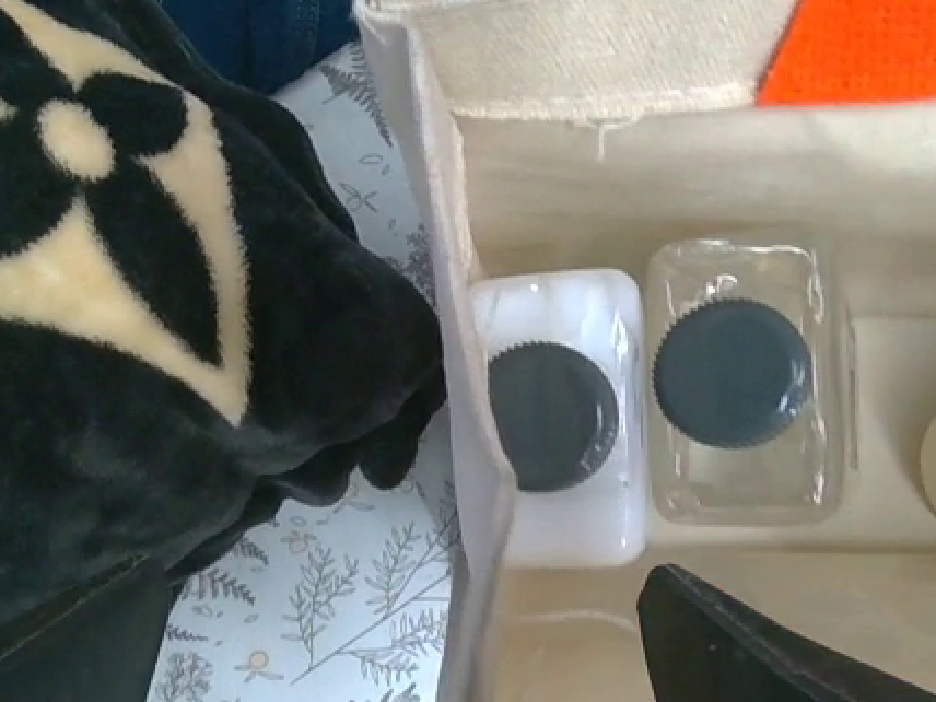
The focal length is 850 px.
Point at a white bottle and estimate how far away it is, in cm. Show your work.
Location: (552, 410)
Endpoints: (554, 275), (583, 564)
Apparent span = sqrt((583 - 554)^2 + (564 - 275)^2) = 290 px
Actual span: about 7.2 cm
Depth = focal length * actual span / apparent span = 850 * 7.2 / 290 = 21.1 cm
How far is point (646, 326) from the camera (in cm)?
21.5
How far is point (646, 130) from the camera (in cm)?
15.1
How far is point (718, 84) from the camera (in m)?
0.140
